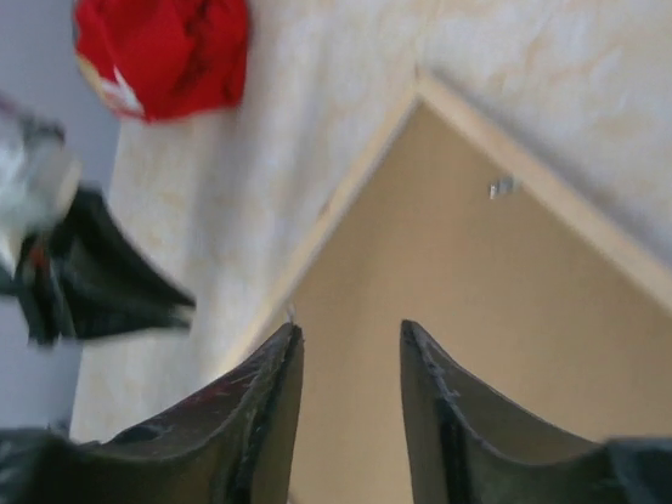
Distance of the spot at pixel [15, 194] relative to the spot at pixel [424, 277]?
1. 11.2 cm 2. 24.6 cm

2

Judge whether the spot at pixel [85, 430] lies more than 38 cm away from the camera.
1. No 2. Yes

2

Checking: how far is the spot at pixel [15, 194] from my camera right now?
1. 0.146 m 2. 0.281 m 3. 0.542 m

2

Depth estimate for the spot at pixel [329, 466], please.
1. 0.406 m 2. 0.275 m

1

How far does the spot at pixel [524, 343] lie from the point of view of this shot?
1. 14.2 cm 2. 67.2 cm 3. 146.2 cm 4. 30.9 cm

4

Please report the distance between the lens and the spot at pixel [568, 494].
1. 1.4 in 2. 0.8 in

1

